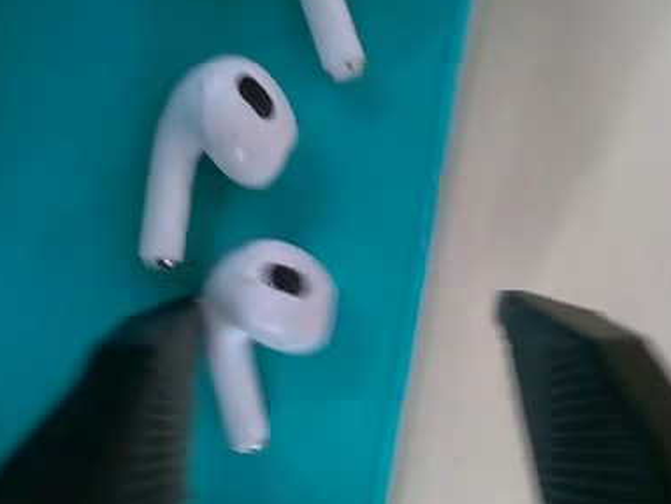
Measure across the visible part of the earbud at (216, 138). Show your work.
Physical size: about 2.6 cm
Opposite edges: (144, 204), (277, 84)
Size in pixels = sqrt((277 - 144)^2 + (204 - 84)^2) = 179 px
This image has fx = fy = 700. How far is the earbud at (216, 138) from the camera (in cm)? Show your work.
Depth = focal length * physical size / size in pixels = 700 * 2.6 / 179 = 10.2 cm
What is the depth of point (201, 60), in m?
0.11
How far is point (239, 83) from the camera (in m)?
0.10
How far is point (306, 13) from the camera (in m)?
0.11
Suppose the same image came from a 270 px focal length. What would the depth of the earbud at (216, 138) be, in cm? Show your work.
Depth = focal length * physical size / size in pixels = 270 * 2.6 / 179 = 3.9 cm
